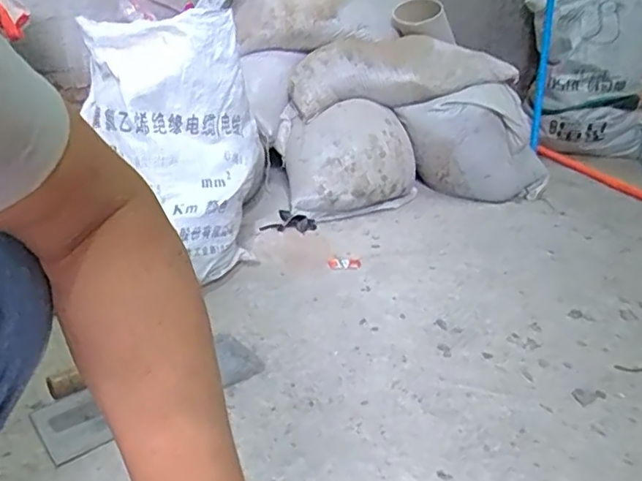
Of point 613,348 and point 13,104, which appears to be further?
point 613,348

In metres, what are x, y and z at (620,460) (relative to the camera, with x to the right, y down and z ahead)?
(0.355, 0.261, 0.692)

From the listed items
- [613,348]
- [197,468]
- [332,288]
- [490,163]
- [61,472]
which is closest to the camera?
[197,468]

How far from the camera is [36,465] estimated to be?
647 millimetres

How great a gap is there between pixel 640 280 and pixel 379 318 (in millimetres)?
516

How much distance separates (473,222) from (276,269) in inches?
19.02

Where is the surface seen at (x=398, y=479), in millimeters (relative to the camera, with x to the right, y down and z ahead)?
(86, 265, 647)

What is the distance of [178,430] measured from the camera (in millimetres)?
277

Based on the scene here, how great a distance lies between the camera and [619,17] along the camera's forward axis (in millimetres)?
1472

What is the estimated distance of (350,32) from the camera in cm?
130.3

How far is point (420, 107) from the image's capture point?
1.248 meters

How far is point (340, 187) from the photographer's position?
1.212 m

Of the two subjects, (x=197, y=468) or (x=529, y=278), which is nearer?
(x=197, y=468)

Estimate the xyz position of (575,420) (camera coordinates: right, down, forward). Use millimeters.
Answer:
(327, 231, 749)

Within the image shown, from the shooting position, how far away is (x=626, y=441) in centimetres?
71.9

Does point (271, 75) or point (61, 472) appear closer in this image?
point (61, 472)

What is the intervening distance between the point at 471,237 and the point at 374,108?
34.0 cm

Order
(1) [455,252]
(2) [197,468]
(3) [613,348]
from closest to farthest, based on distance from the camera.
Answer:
(2) [197,468]
(3) [613,348]
(1) [455,252]

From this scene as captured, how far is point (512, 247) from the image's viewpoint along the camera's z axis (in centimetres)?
118.2

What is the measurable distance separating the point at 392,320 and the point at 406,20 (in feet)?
2.363

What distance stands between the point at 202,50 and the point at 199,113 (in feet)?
0.313

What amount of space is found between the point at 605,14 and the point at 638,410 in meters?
1.125

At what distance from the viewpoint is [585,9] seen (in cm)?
155.1
